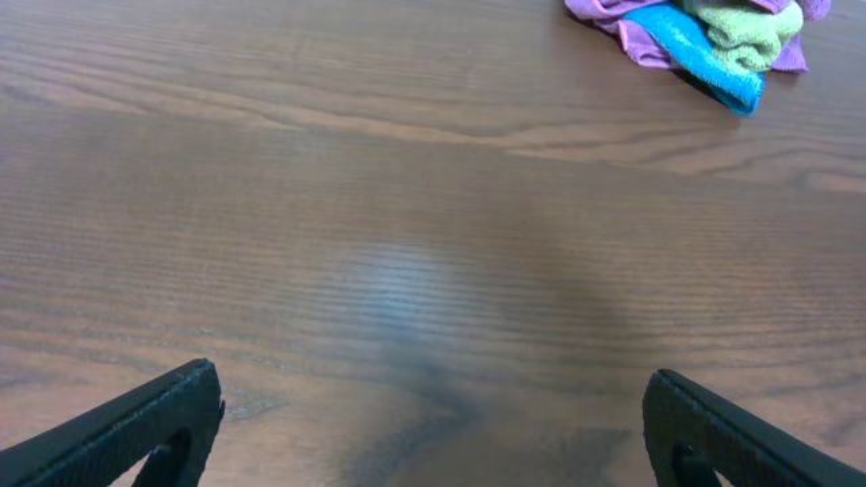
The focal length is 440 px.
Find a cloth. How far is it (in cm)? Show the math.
Pixel: (674, 29)
Edges: (685, 68), (708, 40)
Apparent size = √((708 − 685)² + (68 − 40)²) = 36 px
Real size ≈ 2.9 cm
Distance = focal length × real size / apparent size = 440 × 2.9 / 36 = 35.4 cm
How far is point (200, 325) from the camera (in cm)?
21.4
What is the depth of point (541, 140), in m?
0.319
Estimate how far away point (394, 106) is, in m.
0.327
